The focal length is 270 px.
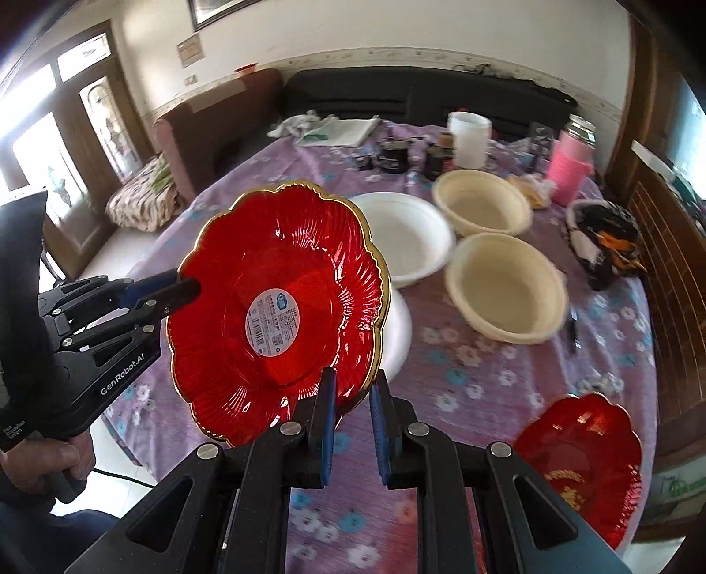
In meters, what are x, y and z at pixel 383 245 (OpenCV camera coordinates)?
(0.045, -0.079, 0.353)

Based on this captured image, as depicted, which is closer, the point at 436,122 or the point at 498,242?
the point at 498,242

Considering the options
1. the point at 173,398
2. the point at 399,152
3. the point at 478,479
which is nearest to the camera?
the point at 478,479

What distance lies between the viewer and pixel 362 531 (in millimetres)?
169

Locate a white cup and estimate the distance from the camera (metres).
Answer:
[470,137], 0.407 metres

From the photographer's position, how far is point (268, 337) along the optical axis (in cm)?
16.1

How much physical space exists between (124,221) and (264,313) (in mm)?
2684

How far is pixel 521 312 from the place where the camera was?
27.5cm

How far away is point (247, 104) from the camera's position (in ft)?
4.114

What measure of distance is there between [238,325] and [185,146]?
146.2 centimetres

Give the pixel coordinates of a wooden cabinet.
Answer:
[670, 274]

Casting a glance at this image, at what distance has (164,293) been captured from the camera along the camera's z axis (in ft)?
0.469

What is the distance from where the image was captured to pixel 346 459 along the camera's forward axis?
0.213m

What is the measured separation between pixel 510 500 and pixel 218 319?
0.616 feet

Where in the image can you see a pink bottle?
[569, 172]

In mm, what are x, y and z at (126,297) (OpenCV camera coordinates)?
(-152, -5, 139)

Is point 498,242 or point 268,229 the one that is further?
point 498,242

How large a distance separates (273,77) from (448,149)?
1722 mm

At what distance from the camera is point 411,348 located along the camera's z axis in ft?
0.893

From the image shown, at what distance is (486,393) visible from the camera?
0.233m
